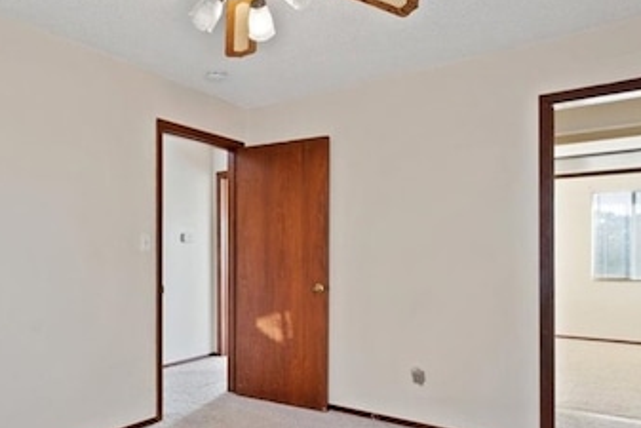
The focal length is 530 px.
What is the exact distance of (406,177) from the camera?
3.63m

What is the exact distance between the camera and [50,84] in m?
2.86

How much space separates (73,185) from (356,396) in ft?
7.77

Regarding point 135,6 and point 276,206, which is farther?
point 276,206

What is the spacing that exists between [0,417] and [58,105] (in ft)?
5.63

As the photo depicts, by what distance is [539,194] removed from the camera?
3174mm

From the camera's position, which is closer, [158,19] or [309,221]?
[158,19]

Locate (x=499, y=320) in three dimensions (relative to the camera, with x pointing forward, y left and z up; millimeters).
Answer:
(3221, -1049, -653)

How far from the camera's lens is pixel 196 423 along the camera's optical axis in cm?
336

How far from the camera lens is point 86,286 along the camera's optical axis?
2966 millimetres

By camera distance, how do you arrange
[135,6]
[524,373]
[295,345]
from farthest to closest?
[295,345] → [524,373] → [135,6]

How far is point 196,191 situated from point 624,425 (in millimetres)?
4333

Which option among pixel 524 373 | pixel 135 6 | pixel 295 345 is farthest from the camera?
pixel 295 345

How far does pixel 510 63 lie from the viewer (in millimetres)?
3337

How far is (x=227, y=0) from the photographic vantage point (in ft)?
7.13

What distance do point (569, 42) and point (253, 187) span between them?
2.29 meters

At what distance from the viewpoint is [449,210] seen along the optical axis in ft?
11.3

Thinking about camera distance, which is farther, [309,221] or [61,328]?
[309,221]

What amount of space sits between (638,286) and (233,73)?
610 cm

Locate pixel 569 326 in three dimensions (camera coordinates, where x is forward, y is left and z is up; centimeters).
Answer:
(749, -337, -158)

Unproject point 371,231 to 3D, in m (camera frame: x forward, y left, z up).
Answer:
(3.74, -0.34, -0.14)

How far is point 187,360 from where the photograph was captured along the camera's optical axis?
5.41m

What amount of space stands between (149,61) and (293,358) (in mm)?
2316
